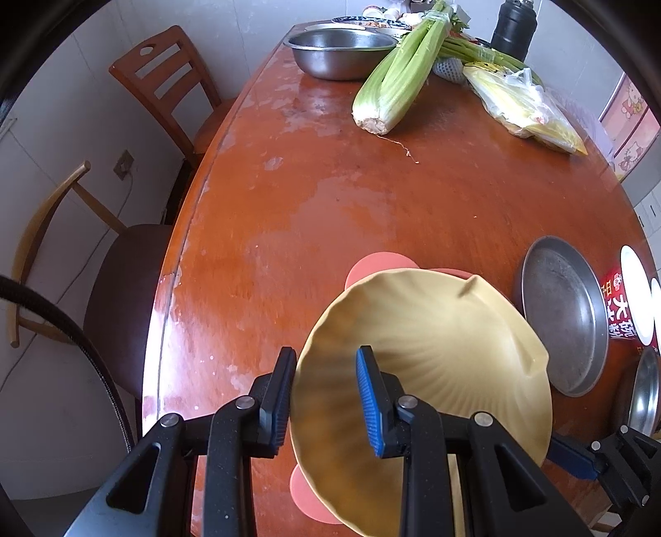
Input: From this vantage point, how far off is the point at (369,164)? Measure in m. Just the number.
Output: 0.204
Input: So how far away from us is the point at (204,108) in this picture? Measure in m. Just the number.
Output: 0.790
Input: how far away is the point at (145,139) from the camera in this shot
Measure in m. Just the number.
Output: 0.731
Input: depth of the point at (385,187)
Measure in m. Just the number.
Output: 0.194
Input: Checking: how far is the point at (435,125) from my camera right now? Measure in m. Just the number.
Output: 0.229
